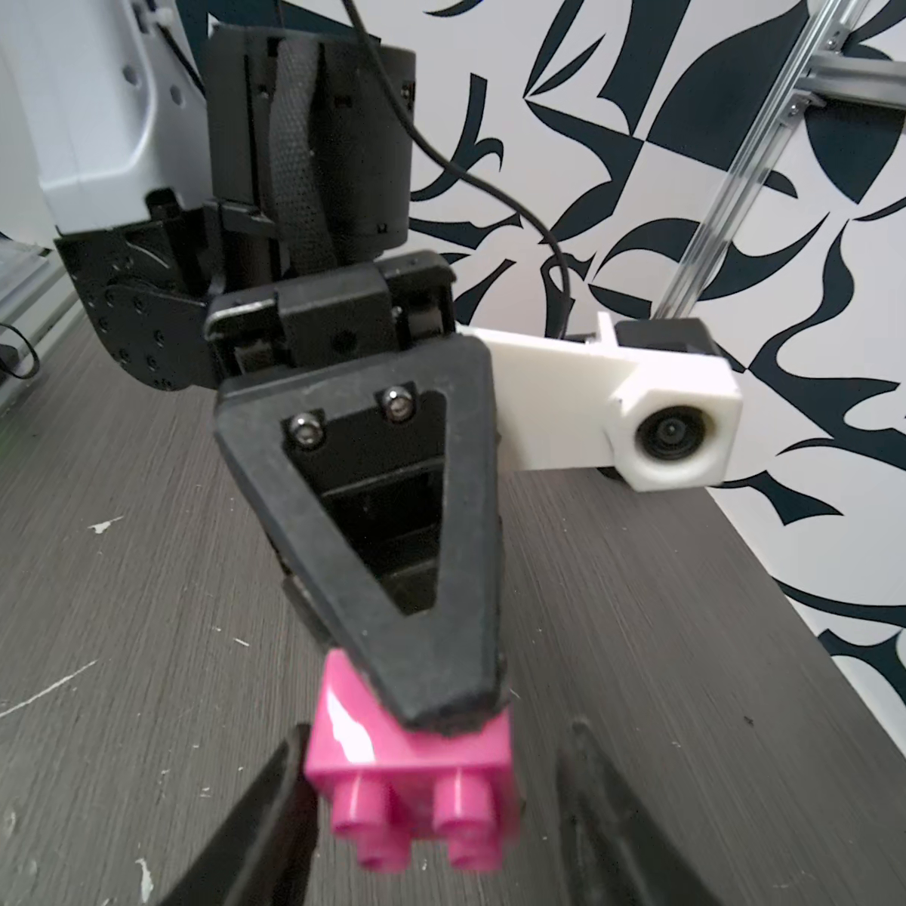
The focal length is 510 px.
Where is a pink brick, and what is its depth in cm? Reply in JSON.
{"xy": [411, 775], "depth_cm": 7.4}
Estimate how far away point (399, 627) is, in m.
0.080
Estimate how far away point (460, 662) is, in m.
0.076
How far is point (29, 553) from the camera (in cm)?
31.5
